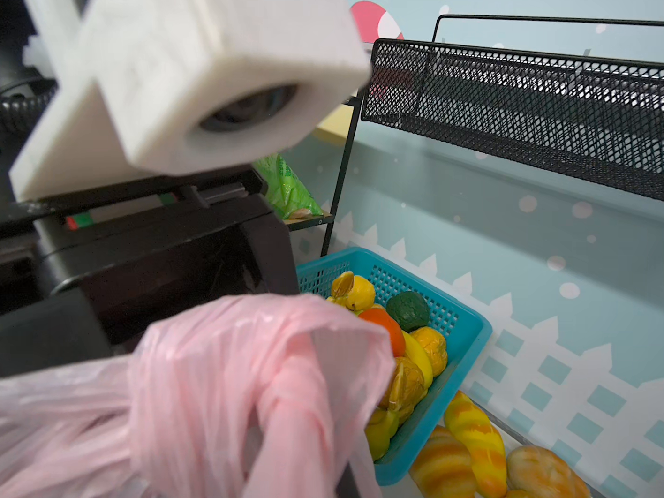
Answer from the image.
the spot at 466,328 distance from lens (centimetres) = 51.5
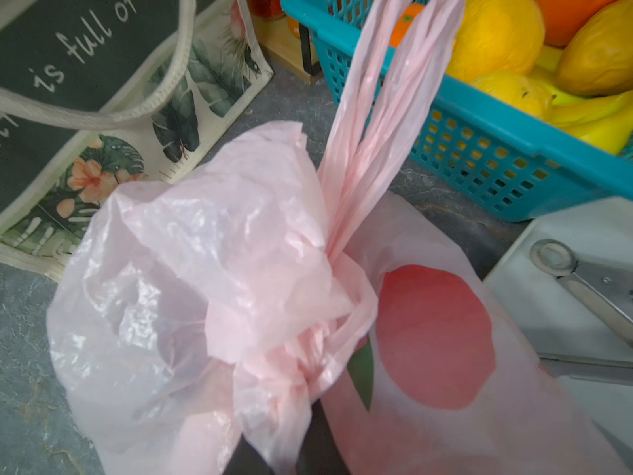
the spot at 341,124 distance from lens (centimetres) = 9.3
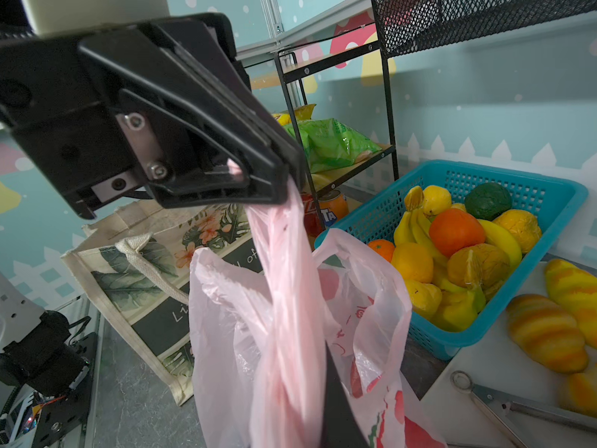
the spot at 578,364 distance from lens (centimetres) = 26.5
